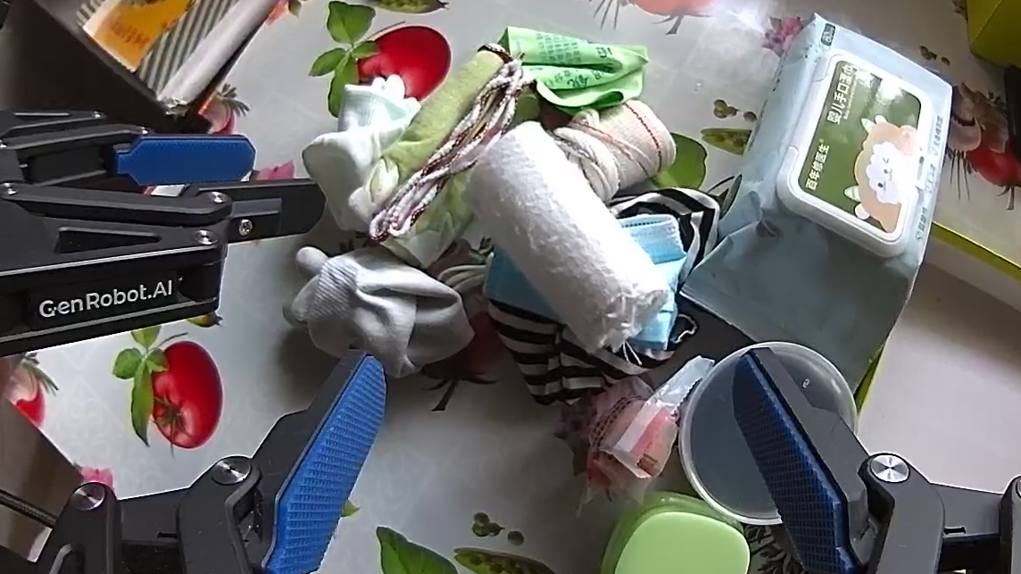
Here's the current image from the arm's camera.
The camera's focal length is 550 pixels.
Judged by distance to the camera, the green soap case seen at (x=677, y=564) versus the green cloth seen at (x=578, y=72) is closer.
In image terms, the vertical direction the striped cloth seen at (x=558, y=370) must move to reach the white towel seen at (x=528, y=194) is up.
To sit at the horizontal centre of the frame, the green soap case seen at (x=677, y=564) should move left.
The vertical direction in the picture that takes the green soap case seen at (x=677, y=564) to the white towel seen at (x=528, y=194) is up.
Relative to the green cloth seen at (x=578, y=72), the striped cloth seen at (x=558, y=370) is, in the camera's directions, 1.2 cm to the left, 14.8 cm down and 6.2 cm back.
